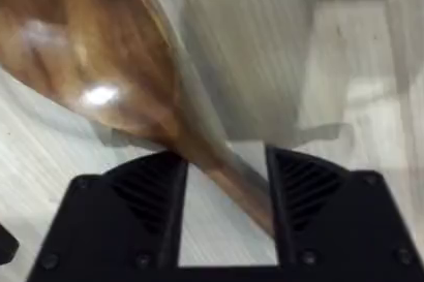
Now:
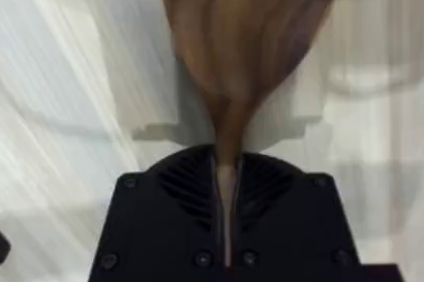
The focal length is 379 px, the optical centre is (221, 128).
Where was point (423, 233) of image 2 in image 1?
out of view
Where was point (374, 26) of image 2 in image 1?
out of view
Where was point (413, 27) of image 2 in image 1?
out of view
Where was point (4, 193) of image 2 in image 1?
[4, 188]
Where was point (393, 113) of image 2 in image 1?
[397, 64]
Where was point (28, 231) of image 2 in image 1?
[33, 227]
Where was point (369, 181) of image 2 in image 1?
[381, 144]
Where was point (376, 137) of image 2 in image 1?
[383, 94]
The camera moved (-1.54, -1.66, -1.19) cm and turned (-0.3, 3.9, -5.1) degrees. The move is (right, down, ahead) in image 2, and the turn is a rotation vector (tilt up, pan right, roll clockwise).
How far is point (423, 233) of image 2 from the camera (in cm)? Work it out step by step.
In image 1: out of view, so can't triangulate
Depth by eye ~ 25.2 cm
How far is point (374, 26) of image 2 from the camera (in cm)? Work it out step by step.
In image 1: out of view, so can't triangulate
Depth by eye ~ 16.9 cm
